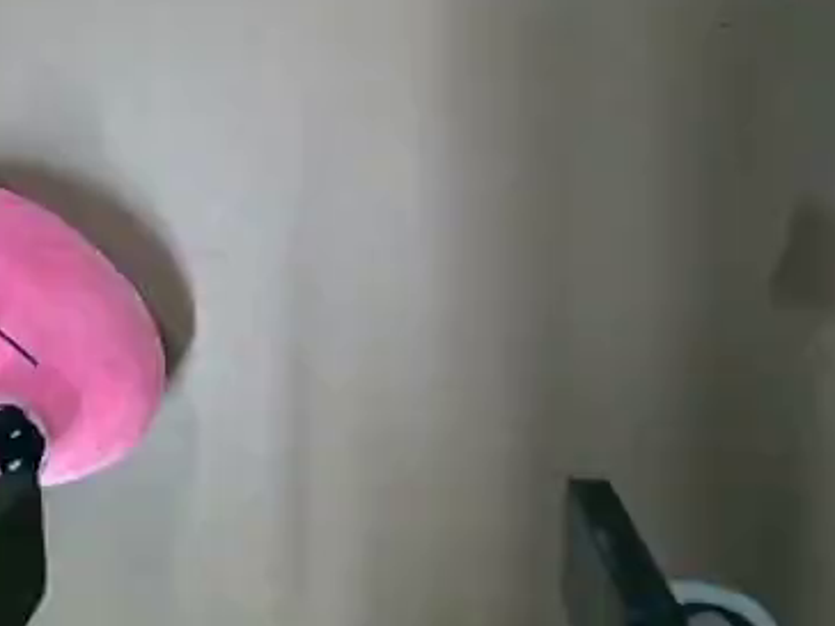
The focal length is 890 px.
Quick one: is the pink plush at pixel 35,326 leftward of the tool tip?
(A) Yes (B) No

(A) Yes

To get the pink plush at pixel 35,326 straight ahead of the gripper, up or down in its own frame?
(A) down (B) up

(A) down

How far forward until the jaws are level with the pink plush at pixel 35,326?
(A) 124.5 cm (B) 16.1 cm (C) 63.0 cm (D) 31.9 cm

(D) 31.9 cm

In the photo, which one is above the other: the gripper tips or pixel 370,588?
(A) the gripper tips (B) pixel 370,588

(A) the gripper tips

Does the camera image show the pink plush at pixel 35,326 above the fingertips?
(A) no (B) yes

(B) yes

